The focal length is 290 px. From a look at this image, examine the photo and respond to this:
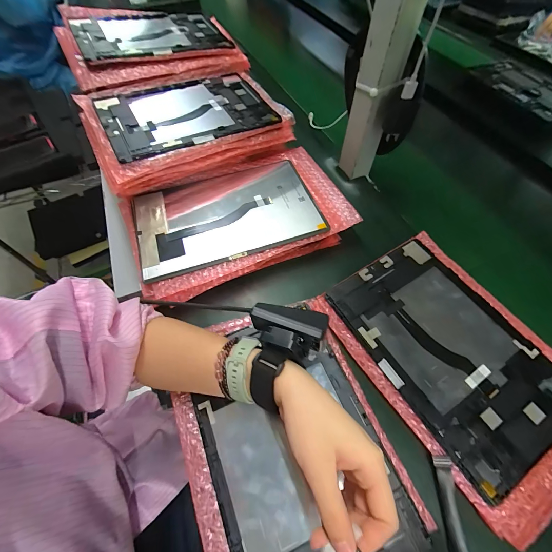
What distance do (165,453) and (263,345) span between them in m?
0.307

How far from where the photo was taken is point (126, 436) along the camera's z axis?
429 millimetres

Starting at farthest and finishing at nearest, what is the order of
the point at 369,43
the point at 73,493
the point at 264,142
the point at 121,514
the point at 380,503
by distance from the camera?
the point at 264,142 → the point at 369,43 → the point at 121,514 → the point at 73,493 → the point at 380,503

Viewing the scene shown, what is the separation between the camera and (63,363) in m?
0.239

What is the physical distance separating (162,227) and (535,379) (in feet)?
1.562

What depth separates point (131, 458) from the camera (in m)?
0.411

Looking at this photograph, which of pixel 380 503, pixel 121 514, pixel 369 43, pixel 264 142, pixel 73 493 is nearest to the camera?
pixel 380 503

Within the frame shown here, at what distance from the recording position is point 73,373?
0.244 m

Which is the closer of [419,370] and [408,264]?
[419,370]

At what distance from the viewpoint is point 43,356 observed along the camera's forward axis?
210 mm

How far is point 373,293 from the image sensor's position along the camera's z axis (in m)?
0.363

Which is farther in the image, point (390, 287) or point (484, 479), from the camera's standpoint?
point (390, 287)

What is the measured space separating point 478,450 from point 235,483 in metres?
0.234

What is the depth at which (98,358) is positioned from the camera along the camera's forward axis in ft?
0.825

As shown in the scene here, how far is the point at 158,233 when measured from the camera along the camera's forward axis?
0.388 meters

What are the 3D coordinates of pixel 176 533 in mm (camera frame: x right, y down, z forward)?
(-125, 324, 380)

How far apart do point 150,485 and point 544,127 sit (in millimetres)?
940

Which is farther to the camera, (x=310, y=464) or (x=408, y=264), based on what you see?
(x=408, y=264)

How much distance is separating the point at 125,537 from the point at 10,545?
5.44 inches

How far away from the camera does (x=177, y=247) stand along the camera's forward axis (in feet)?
1.238

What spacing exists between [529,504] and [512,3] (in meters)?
1.261

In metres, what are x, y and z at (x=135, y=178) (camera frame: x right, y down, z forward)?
(-0.186, -0.131, 0.382)

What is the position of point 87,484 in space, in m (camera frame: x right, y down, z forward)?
(-0.167, 0.184, 0.267)
